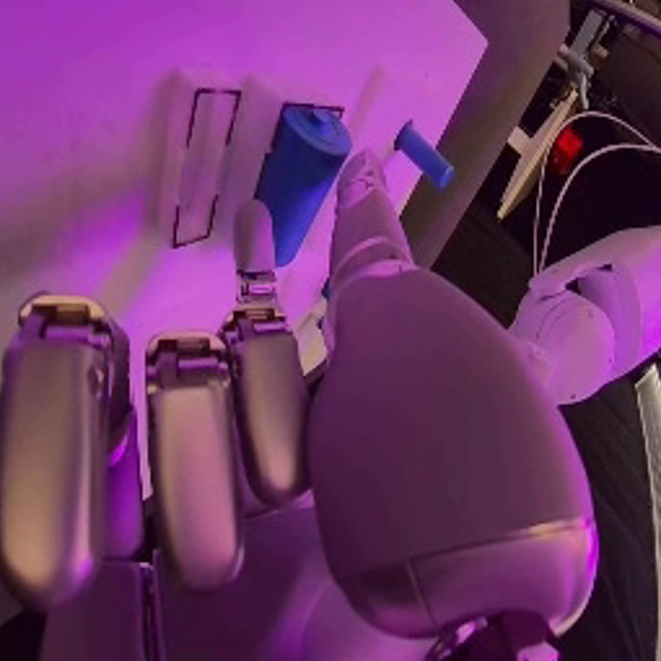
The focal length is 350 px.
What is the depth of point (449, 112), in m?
0.292
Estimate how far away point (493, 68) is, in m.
0.324
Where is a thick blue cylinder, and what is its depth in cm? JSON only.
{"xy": [312, 146], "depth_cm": 12.7}
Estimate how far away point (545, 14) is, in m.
0.344
